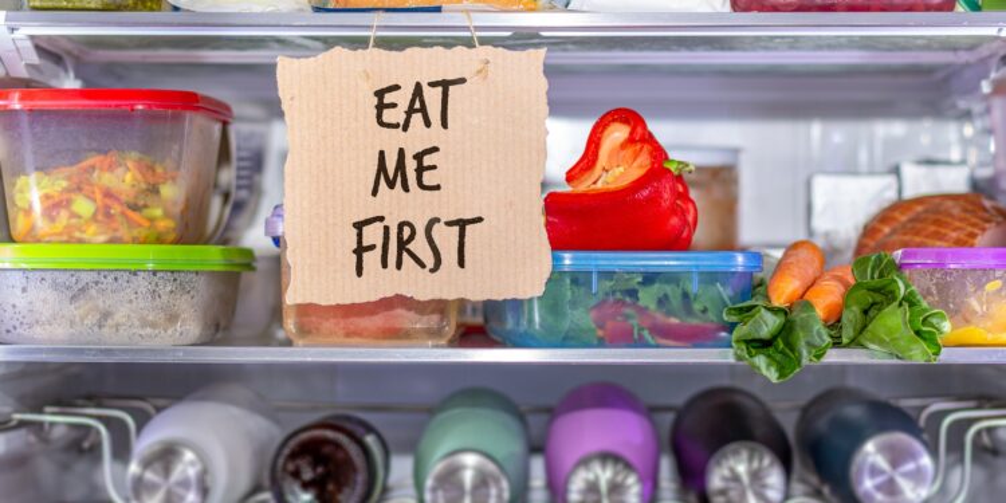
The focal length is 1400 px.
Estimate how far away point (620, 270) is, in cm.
91.9
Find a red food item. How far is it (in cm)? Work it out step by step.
Location: (623, 193)
Edge pixels: (546, 228), (686, 164)
Apparent size = √((686 − 546)² + (228 − 164)²) = 154 px
True size ≈ 10.3 cm
Depth = focal length × true size ÷ apparent size = 1400 × 10.3 ÷ 154 = 93.6 cm
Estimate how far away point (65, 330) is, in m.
0.92
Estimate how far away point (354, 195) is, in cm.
89.1
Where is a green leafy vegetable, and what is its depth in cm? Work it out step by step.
Location: (857, 326)
Edge pixels: (734, 340), (943, 313)
Apparent size = √((943 − 734)² + (340 − 313)²) = 211 px
True size ≈ 13.3 cm
Depth = focal length × true size ÷ apparent size = 1400 × 13.3 ÷ 211 = 88.2 cm
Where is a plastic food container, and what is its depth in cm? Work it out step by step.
Location: (629, 301)
Edge pixels: (487, 317), (750, 285)
Apparent size = √((750 − 487)² + (317 − 285)²) = 265 px
True size ≈ 17.5 cm
Depth = focal length × true size ÷ apparent size = 1400 × 17.5 ÷ 265 = 92.5 cm
